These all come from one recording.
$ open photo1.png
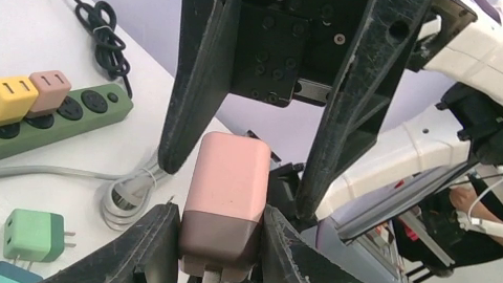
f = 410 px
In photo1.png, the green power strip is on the left.
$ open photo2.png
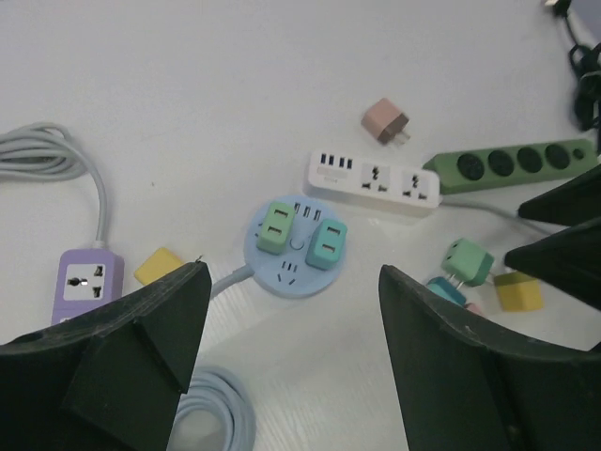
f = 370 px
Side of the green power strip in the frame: right.
